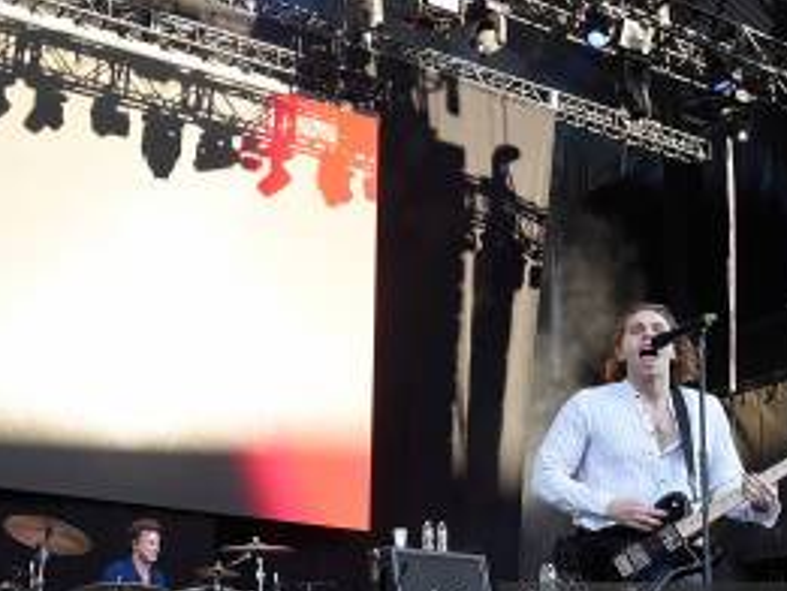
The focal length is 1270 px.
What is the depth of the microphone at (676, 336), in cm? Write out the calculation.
Opposite edges: (643, 345), (721, 320)
Physical size parallel to the image plane ≈ 21.7 cm
Size in the image = √((721 - 643)² + (345 - 320)²) = 82 px
Distance = focal length × physical size / size in the image = 1270 × 21.7 / 82 = 336.1 cm
